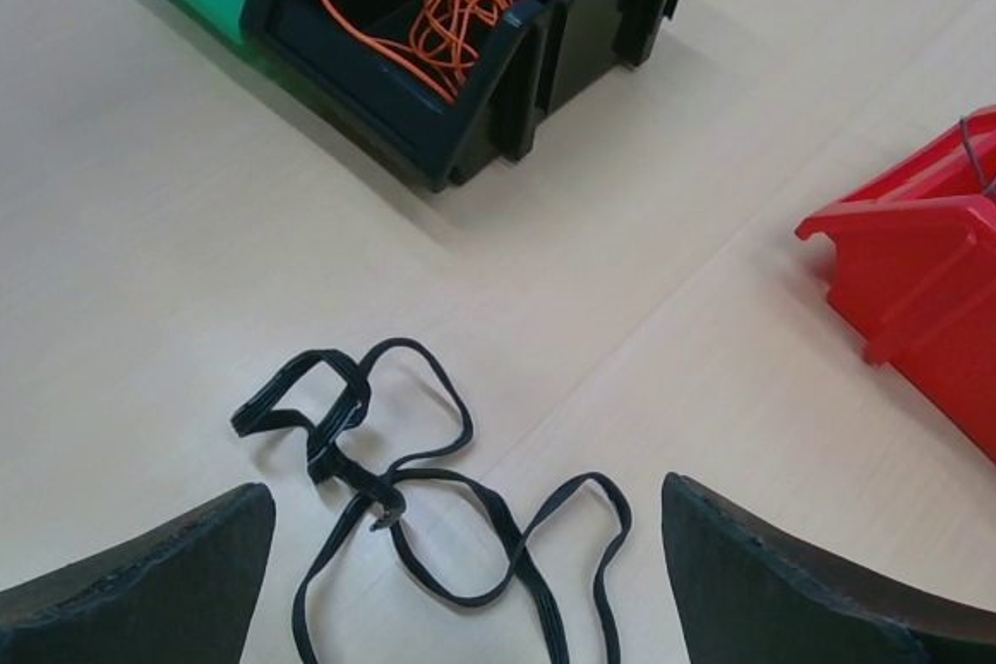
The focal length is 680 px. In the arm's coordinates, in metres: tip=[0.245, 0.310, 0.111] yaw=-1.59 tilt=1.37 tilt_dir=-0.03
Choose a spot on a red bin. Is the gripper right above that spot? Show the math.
Red bin: at (933, 282)
Where the gripper would land: (459, 590)
Offset right in the picture ~ 0.159 m
Offset up in the picture ~ 0.090 m
Picture right, in the arm's axes = (cos(yaw), sin(yaw)) = (cos(-1.59), sin(-1.59)) = (-0.019, -1.000)
Picture up, in the arm's axes = (-sin(yaw), cos(yaw)) = (1.000, -0.019)
Move = offset right * picture right + offset up * picture up = 0.159 * (-0.019, -1.000) + 0.090 * (1.000, -0.019) = (0.087, -0.161) m
Target = tip + move = (0.245, 0.310) + (0.087, -0.161) = (0.332, 0.149) m
Distance to move = sqrt(0.087**2 + (-0.161)**2) = 0.183 m
Lined up (within 0.02 m)? 0.183 >= 0.02, so no
